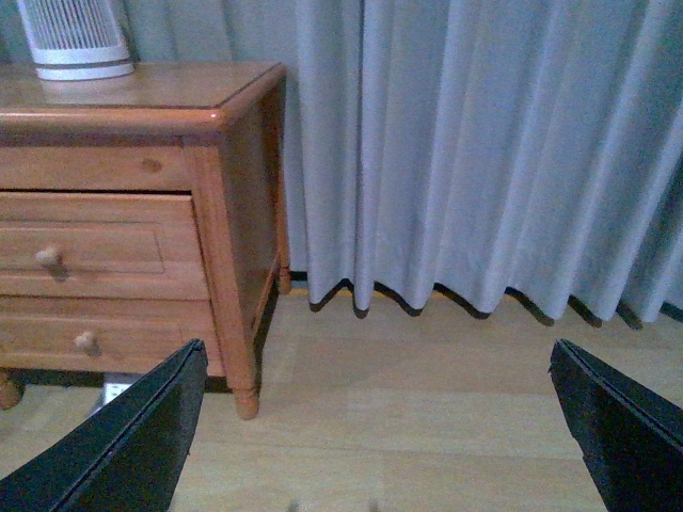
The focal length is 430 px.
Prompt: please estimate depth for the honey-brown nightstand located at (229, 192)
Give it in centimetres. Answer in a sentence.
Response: Seen from the camera, the honey-brown nightstand located at (229, 192) lies at a depth of 48.5 cm.

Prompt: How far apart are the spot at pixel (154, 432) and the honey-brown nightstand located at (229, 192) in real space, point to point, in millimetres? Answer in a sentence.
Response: A string stretched from the spot at pixel (154, 432) to the honey-brown nightstand located at (229, 192) would measure 432 mm.

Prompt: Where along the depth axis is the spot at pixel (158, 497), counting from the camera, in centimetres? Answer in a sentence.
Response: Looking through the camera, the spot at pixel (158, 497) is about 8.1 cm away.

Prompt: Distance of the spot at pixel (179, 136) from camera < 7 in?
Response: no

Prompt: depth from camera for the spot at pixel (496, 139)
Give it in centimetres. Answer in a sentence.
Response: The spot at pixel (496, 139) is at a depth of 75.1 cm.

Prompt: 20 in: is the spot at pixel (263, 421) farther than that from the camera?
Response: yes

